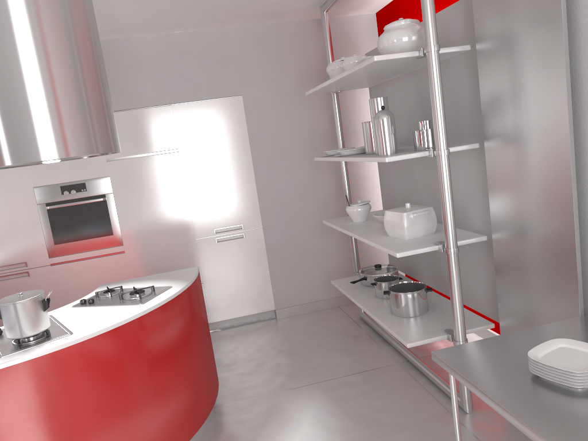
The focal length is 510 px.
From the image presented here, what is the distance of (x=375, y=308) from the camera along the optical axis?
3.41 meters

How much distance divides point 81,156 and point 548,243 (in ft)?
7.29

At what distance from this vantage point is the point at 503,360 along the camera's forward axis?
73.9 inches

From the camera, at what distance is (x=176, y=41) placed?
4.22m

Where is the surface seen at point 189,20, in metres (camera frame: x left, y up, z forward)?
(0.80, 1.53, 3.91)

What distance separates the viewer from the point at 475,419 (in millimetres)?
2706

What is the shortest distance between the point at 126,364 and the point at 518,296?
1.95 metres

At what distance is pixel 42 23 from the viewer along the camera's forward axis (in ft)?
6.90

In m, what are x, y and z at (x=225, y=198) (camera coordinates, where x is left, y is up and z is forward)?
(0.60, 0.19, 4.47)

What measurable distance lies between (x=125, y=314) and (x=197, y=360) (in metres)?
0.61

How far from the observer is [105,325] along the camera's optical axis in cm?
233

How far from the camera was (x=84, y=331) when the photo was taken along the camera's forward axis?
2.28 meters

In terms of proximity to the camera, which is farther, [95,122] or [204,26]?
[204,26]

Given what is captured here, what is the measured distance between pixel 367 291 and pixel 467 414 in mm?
1217

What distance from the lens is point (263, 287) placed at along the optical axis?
15.2 ft

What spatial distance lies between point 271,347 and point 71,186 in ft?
6.89

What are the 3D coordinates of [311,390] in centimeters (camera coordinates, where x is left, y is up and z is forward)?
(-11, -109, 327)

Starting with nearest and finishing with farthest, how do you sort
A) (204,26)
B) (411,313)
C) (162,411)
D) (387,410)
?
(162,411), (387,410), (411,313), (204,26)

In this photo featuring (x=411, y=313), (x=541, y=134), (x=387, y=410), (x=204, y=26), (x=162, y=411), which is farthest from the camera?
(x=204, y=26)

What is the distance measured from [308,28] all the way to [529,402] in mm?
3685

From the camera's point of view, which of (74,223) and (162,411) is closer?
(162,411)

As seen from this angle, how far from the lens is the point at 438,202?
338 cm

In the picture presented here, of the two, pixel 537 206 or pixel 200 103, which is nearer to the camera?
pixel 537 206
